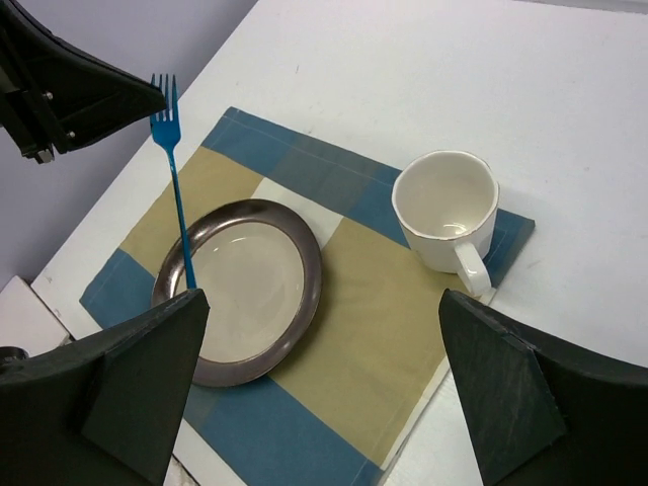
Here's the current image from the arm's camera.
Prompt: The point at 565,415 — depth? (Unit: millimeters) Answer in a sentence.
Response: In camera coordinates, the point at 565,415 has a depth of 70 millimeters.

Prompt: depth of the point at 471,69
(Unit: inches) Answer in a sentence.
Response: Measured from the camera, the point at 471,69 is 19.7 inches away.

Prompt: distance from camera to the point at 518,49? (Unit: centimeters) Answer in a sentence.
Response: The range from the camera to the point at 518,49 is 49.0 centimeters.

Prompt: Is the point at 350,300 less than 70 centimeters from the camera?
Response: Yes

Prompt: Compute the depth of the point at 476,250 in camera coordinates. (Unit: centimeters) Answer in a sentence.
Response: The point at 476,250 has a depth from the camera of 32.7 centimeters.

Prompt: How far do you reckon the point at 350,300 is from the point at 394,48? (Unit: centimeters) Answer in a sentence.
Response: The estimated distance from the point at 394,48 to the point at 350,300 is 37.2 centimeters.

